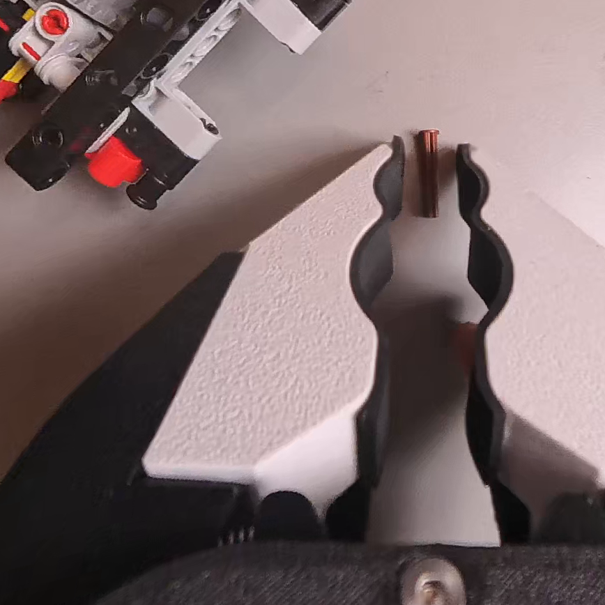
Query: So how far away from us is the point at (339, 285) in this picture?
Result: 3.6 in from the camera.
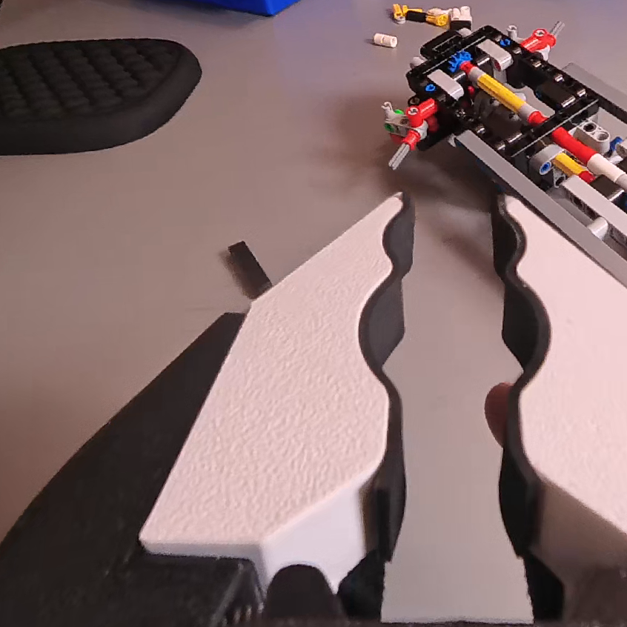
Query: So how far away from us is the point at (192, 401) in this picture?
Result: 3.4 in from the camera.
